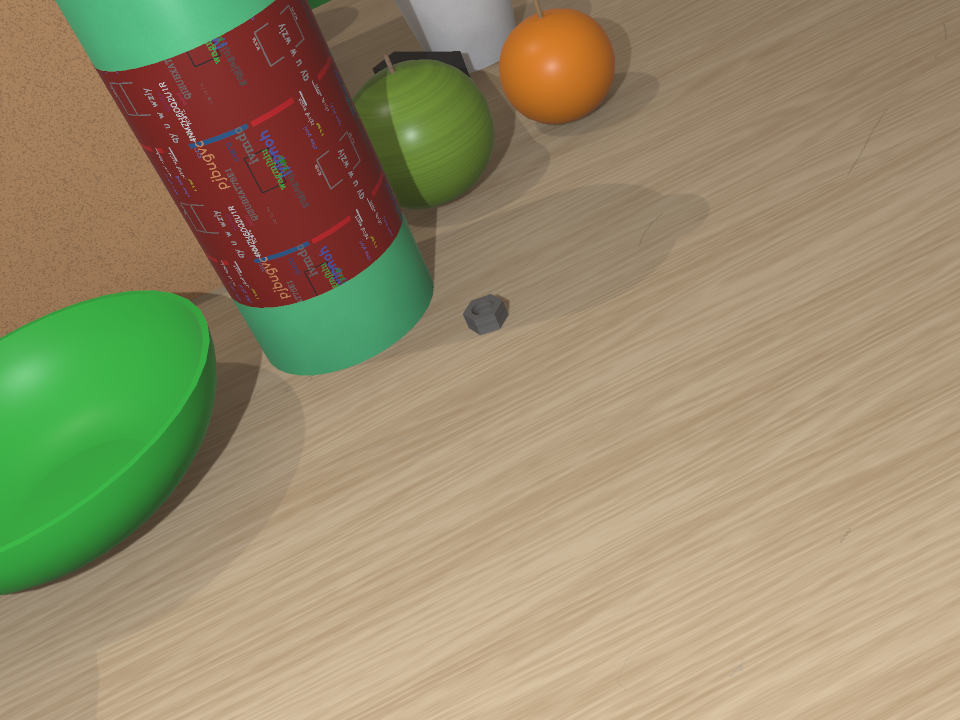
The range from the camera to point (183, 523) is 44.4 cm.
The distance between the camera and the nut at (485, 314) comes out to 47.0 cm.
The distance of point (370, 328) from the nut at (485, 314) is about 5.3 cm.
